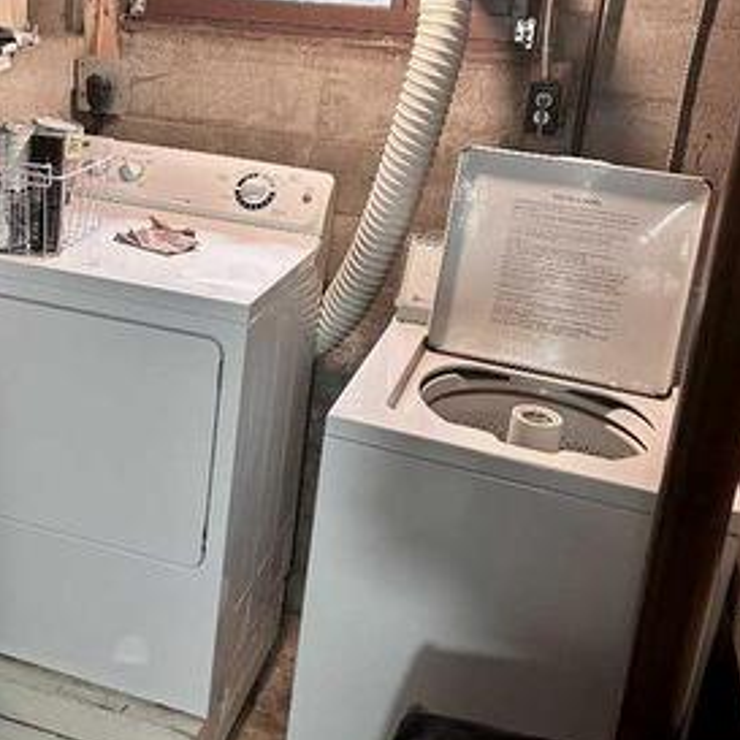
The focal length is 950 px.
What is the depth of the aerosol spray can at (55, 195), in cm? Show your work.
Opposite edges: (59, 120), (36, 253)
Physical size ≈ 28.6 cm
Apparent size = √((59 − 36)² + (253 − 120)²) = 135 px
Distance from the camera = focal length × physical size / apparent size = 950 × 28.6 / 135 = 201.3 cm
